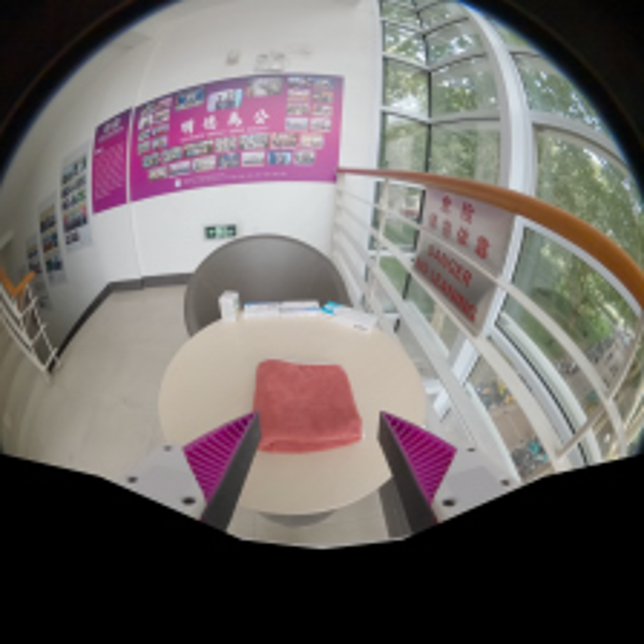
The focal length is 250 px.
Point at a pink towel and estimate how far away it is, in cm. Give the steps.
Pixel: (309, 401)
Endpoints: (254, 406), (355, 406)
Span in the image = 355 - 254 = 101 px
Real span ~ 18.0 cm
Distance from the camera = focal length * real span / span in the image = 250 * 18.0 / 101 = 44.6 cm
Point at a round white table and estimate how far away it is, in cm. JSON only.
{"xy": [217, 389], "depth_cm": 48.5}
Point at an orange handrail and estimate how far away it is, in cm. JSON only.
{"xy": [507, 199], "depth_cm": 33.9}
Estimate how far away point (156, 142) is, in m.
1.529
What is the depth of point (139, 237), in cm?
210.7
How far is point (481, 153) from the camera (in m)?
1.319
